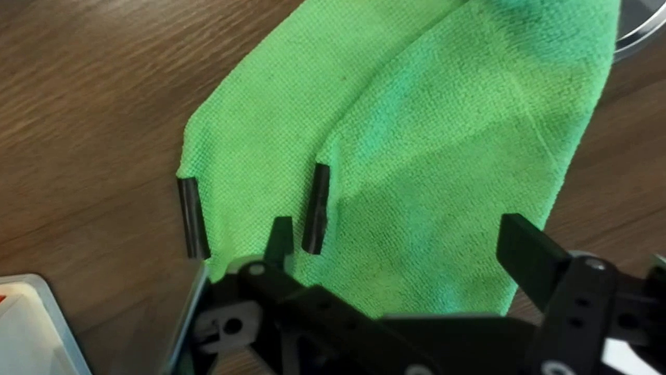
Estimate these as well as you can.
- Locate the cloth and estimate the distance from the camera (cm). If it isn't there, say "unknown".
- [442, 125], 19.4 cm
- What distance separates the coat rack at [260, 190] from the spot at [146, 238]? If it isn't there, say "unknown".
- unknown
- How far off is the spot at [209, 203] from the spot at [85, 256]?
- about 8.6 cm
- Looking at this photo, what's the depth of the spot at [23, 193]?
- about 20.4 cm
